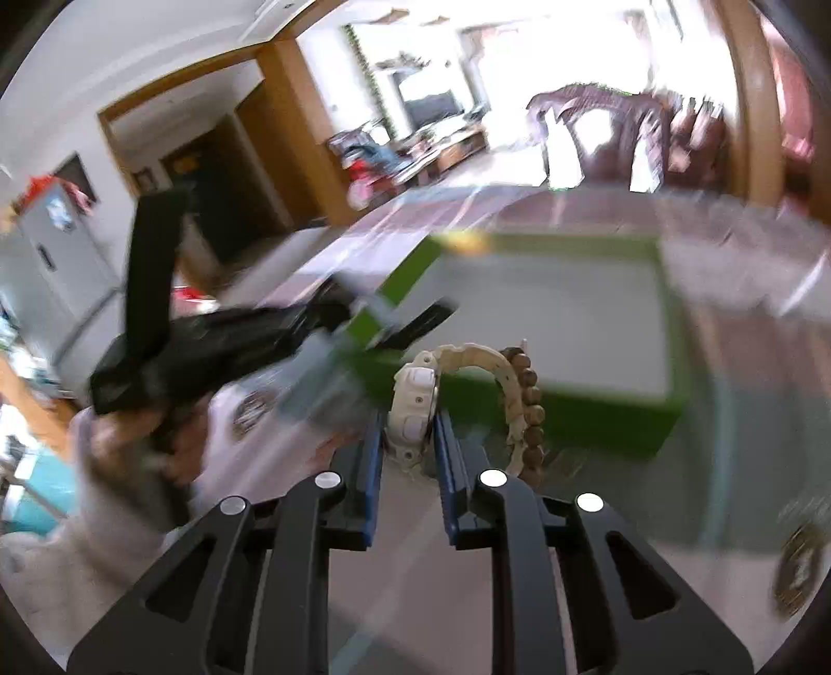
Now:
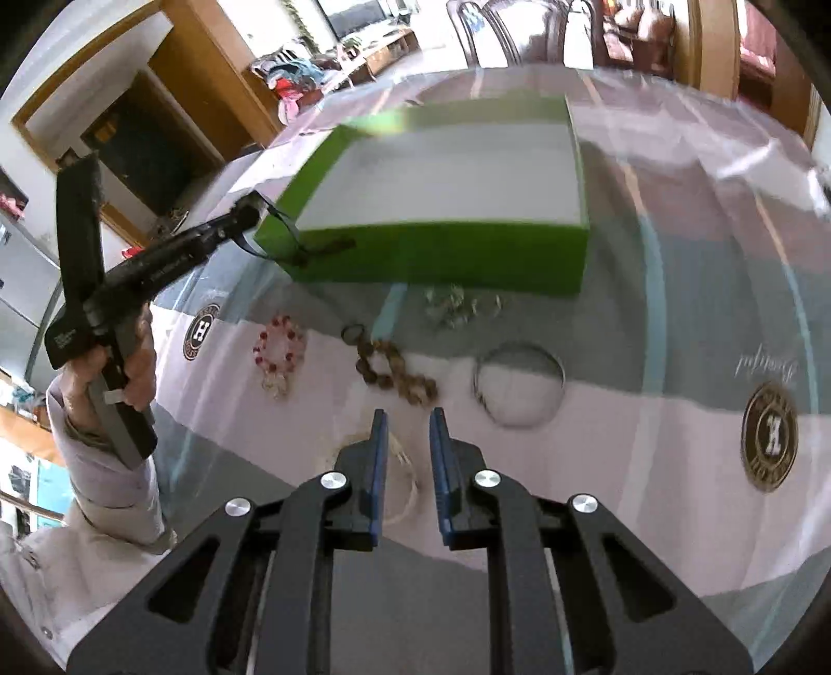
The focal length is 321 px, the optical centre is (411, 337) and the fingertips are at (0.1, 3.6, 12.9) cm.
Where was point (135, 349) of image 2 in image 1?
[190, 424]
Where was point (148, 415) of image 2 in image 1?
[187, 492]
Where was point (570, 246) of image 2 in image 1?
[658, 421]
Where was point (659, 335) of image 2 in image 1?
[721, 494]
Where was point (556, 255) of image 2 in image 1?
[641, 426]
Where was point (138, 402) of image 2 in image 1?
[180, 478]
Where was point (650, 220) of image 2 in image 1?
[725, 373]
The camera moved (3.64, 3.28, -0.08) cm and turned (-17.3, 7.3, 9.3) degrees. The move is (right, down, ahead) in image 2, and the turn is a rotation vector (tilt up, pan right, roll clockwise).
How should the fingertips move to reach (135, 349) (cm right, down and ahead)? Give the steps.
Same point in image 1: (190, 424)
Lens distortion: too large to triangulate
Depth ≈ 13.6 cm
Right of the camera ≈ -16.2 cm
Down from the camera ≈ 0.7 cm
From the fingertips = (right, down, depth) − fingertips = (-16.2, 0.7, 13.6) − (0.1, 3.6, 12.9) = (-16.3, -2.9, 0.7) cm
Between the fingers? no
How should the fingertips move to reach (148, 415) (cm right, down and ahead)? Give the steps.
Same point in image 1: (187, 492)
Lens distortion: too large to triangulate
Depth ≈ 15.3 cm
Right of the camera ≈ -17.2 cm
Down from the camera ≈ 5.1 cm
From the fingertips = (right, down, depth) − fingertips = (-17.2, 5.1, 15.3) − (0.1, 3.6, 12.9) = (-17.3, 1.5, 2.4) cm
Between the fingers? no
